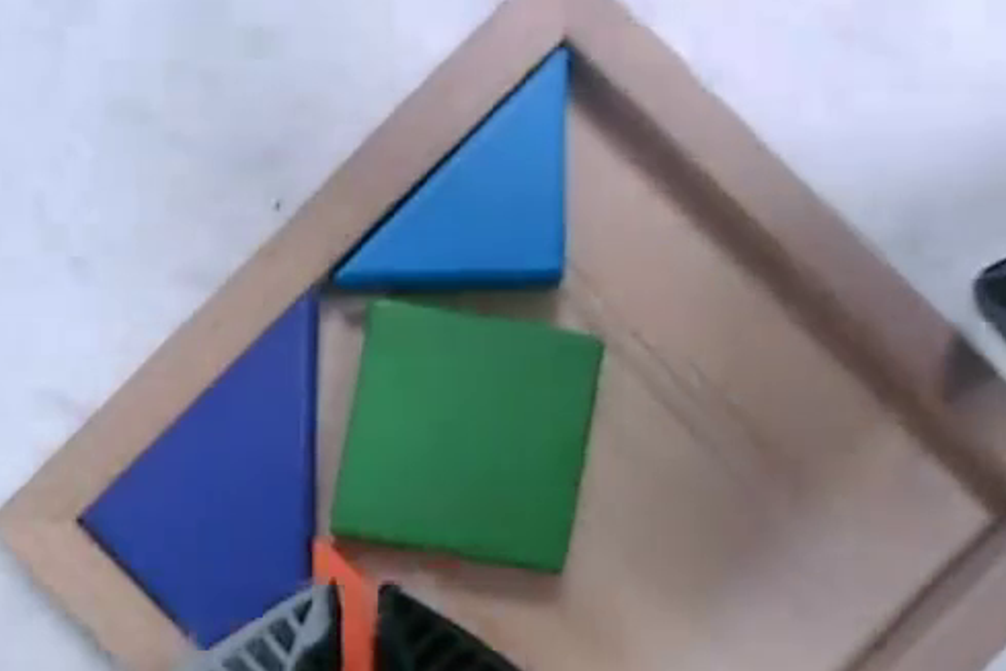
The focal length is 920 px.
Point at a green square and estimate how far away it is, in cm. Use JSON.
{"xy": [469, 431], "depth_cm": 14.4}
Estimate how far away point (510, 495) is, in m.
0.143
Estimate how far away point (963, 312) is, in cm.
15.1
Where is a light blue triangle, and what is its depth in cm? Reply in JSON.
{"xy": [481, 193], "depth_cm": 14.4}
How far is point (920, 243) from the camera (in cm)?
15.2
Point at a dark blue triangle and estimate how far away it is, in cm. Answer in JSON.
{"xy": [220, 487], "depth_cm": 14.4}
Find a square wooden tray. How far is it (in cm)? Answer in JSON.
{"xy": [764, 516], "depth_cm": 14.9}
